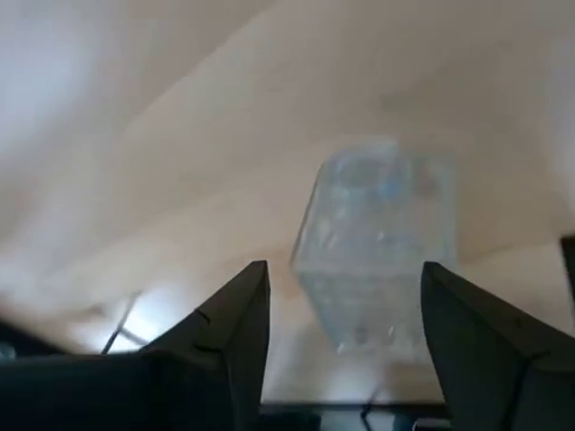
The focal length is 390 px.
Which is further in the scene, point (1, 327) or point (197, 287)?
point (1, 327)

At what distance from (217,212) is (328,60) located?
111 millimetres

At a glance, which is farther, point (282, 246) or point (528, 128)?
point (282, 246)

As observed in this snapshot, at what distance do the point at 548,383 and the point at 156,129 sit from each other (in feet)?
0.566

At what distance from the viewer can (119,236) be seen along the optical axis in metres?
0.266

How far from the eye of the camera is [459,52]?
0.117 meters

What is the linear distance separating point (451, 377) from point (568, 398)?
1.49 inches

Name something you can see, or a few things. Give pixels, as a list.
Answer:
- clear square vase (375, 244)

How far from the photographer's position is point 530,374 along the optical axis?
0.053 m

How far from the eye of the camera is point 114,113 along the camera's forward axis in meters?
0.180

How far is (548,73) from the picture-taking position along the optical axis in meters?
0.113

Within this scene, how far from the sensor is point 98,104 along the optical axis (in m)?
0.179

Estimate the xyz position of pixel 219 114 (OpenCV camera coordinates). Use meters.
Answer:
(-0.028, -0.042, 0.163)

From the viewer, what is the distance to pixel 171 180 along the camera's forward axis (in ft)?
0.672

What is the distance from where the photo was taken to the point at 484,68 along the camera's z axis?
118mm

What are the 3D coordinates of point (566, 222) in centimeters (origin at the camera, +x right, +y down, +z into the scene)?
(11.7, 0.3, 15.3)

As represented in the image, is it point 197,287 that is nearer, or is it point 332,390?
point 197,287

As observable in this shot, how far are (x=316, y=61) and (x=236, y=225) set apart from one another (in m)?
0.111
